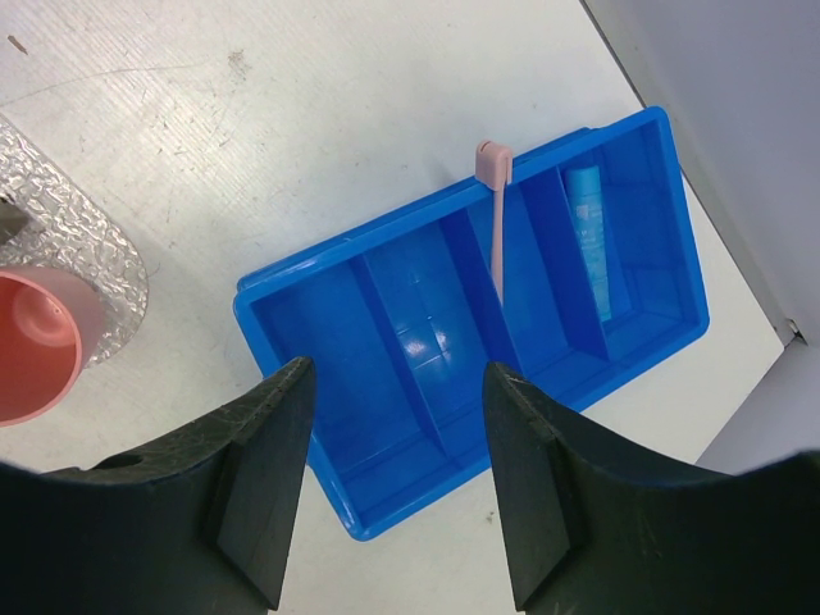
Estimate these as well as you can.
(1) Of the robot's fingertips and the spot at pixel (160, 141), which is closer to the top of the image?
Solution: The spot at pixel (160, 141).
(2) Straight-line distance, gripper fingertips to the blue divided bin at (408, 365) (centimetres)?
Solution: Approximately 23.1 cm.
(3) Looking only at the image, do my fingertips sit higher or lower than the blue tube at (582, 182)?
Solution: Lower.
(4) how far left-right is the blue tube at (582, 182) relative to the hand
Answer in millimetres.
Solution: 152 mm to the right.
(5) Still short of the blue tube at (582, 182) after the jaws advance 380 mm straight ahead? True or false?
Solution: False.
